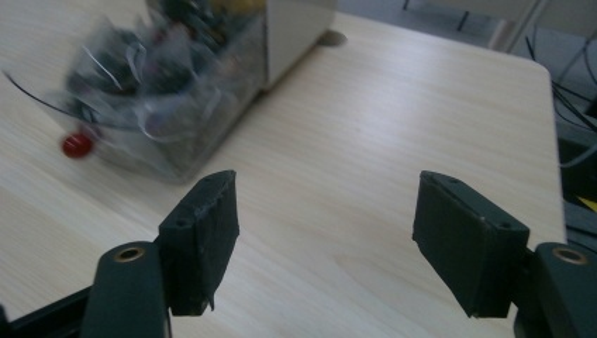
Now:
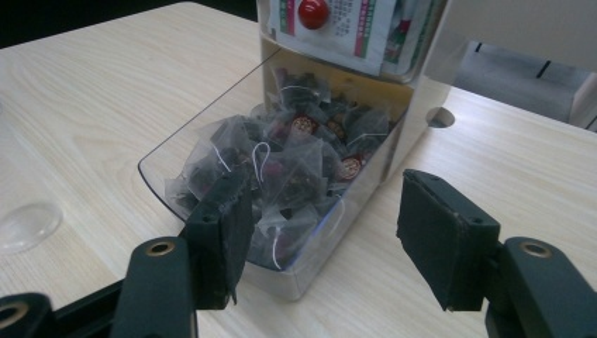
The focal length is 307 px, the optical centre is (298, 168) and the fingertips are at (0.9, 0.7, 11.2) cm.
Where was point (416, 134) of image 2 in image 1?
[298, 44]
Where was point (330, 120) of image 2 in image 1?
[211, 28]
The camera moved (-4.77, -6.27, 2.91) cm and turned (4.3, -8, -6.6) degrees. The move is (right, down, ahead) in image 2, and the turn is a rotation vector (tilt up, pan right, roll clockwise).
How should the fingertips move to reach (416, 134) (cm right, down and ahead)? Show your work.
Same point in image 1: (298, 44)
Lens distortion: small
Without the rotation = (298, 44) rotated by (-4.3, 8, 6.6) degrees = (353, 72)
Disparity in x = 353 - 416 = -63 px
Pixels from centre = 353 - 298 = 55 px
Depth = (focal length * move right - pixels from centre * move ahead) / disparity = (307 * (-4.77) - 55 * 2.91) / (-63) = (-1464.39 - 160.05) / (-63) = -1624.44 / (-63) = 25.8 cm
Right of the camera = (x - centre x) * depth / focal length = (416 - 298) * 25.8 / 307 = 9.9 cm
Down from the camera = (y - centre y) * depth / focal length = (134 - 168) * 25.8 / 307 = -2.9 cm
From the fingertips = (right, down, depth) - fingertips = (9.9, -2.9, 25.8) - (0.9, 0.7, 11.2) = (9.0, -3.6, 14.6) cm
Is that point where the fingertips would close? no
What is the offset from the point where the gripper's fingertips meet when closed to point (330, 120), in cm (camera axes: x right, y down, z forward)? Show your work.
Same point in image 1: (211, 28)
Lens distortion: small
Without the rotation = (211, 28) rotated by (-4.3, 8, 6.6) degrees = (272, 52)
Disparity in y = 52 - 120 = -68 px
Pixels from centre = 52 - 168 = -116 px
Depth = (focal length * move down - pixels from centre * move ahead) / disparity = (307 * (-6.27) - (-116) * 2.91) / (-68) = (-1924.89 - (-337.56)) / (-68) = -1587.33 / (-68) = 23.3 cm
Right of the camera = (x - centre x) * depth / focal length = (330 - 298) * 23.3 / 307 = 2.4 cm
Down from the camera = (y - centre y) * depth / focal length = (120 - 168) * 23.3 / 307 = -3.6 cm
From the fingertips = (right, down, depth) - fingertips = (2.4, -3.6, 23.3) - (0.9, 0.7, 11.2) = (1.5, -4.3, 12.1) cm
Is that point where the fingertips would close? no
